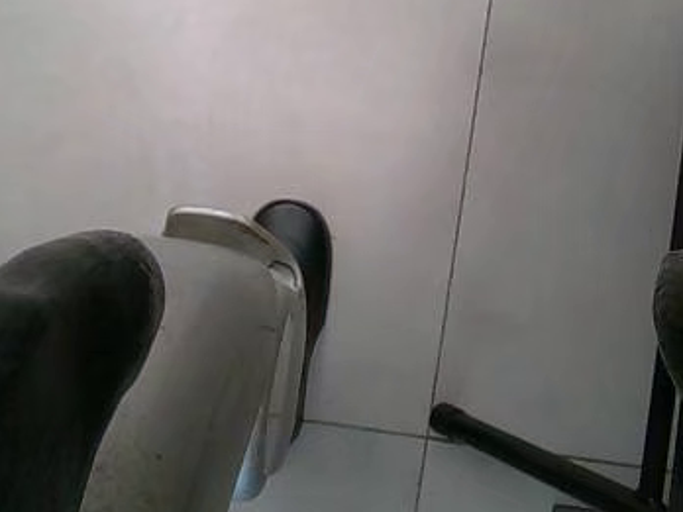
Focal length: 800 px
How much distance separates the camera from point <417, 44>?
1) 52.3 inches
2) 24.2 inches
2

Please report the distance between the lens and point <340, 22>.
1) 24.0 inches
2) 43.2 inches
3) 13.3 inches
1

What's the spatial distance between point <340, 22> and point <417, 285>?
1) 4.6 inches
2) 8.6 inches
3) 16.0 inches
2

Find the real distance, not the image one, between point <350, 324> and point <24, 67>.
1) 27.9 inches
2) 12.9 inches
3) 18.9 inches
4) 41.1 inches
2

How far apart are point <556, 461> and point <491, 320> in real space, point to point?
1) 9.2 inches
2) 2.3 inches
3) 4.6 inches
3

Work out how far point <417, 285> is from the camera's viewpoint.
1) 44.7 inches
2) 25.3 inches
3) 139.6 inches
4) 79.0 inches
2

